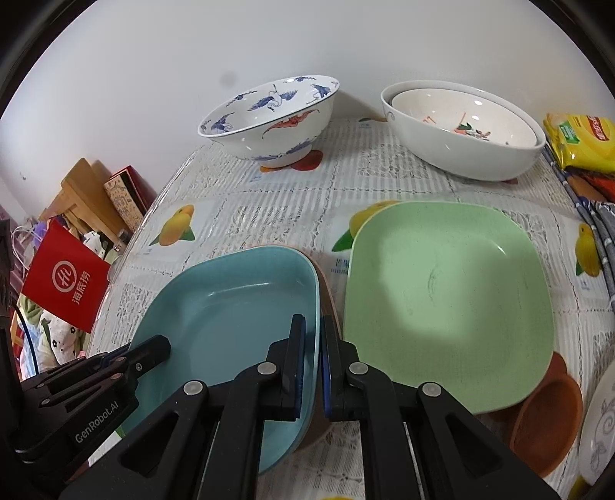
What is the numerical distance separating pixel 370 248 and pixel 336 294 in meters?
0.04

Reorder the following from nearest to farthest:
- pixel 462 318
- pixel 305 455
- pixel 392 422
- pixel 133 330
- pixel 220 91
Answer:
pixel 392 422
pixel 305 455
pixel 462 318
pixel 133 330
pixel 220 91

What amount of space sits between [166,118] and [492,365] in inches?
24.18

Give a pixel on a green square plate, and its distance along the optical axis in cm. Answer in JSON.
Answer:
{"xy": [446, 296], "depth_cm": 14.8}

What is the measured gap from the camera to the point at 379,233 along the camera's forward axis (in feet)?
0.54

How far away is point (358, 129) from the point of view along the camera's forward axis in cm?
29.4

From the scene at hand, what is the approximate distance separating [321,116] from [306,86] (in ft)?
0.37

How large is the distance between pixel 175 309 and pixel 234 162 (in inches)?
9.38

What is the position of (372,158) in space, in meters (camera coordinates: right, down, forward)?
(0.068, -0.118, 0.246)

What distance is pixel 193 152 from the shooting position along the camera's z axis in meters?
0.39

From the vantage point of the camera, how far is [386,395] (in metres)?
0.06

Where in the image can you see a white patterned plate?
(600,419)

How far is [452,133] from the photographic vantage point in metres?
0.14

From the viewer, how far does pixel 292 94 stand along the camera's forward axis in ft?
0.94

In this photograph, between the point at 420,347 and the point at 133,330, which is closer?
the point at 420,347

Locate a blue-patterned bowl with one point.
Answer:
(269, 115)

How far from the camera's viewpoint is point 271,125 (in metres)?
0.19

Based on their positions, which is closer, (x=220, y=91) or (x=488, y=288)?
(x=488, y=288)

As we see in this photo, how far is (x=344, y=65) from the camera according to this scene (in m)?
0.25

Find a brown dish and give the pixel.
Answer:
(546, 419)

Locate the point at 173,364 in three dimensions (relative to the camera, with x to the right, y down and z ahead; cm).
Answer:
(-10.6, 7.7, 14.6)
